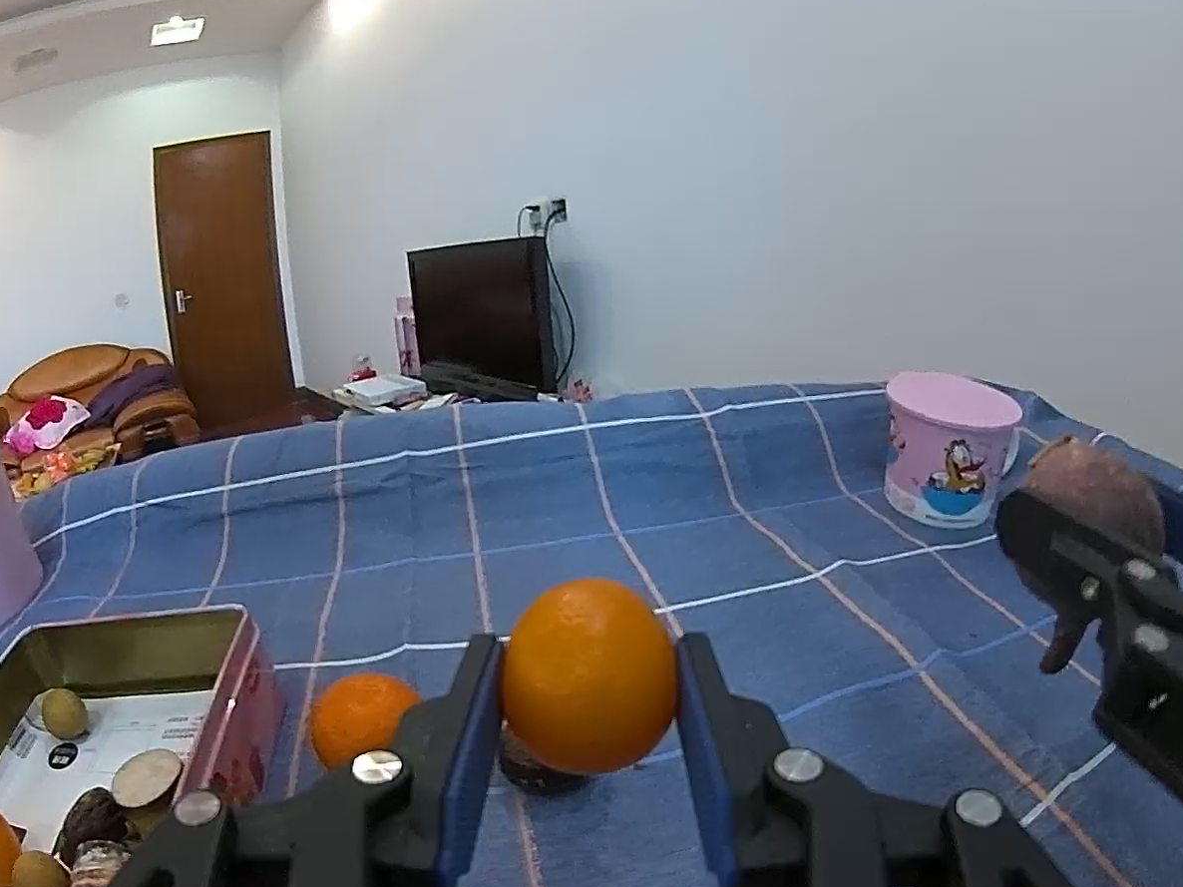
The round orange fruit at <591, 663> — how wide is it in reality, in cm? Tell me briefly.
3.2 cm wide.
